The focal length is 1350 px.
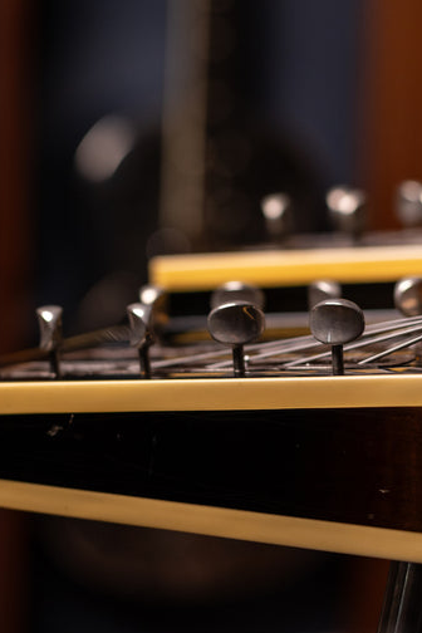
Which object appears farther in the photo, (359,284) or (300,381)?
(359,284)

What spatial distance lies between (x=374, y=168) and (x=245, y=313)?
152 cm

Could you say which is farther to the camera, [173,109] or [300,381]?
[173,109]

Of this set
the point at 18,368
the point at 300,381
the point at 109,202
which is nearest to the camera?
the point at 300,381

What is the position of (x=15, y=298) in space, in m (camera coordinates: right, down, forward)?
(-0.29, -0.03, 2.01)

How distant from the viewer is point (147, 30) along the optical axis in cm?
213

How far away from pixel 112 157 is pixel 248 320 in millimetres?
1384

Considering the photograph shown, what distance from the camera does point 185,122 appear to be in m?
2.06

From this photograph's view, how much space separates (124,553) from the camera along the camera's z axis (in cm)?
211

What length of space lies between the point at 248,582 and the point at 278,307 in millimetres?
1278

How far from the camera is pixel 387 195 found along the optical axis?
2.17 meters

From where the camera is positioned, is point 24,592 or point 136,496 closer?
point 136,496

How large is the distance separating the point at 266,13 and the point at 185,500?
1.61m

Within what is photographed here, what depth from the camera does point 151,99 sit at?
7.04 feet

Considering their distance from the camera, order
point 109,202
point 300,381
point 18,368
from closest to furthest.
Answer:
point 300,381
point 18,368
point 109,202

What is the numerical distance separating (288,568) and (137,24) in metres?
0.90

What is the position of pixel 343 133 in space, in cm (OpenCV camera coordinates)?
(22, -30, 223)

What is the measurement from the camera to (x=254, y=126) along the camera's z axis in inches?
82.1

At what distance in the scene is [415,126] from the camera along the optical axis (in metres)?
2.16

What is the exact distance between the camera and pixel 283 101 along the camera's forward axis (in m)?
2.21

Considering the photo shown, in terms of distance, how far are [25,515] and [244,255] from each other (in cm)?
111

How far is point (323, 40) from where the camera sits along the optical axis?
87.1 inches

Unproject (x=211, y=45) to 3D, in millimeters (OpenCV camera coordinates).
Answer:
(1, -410, 2050)
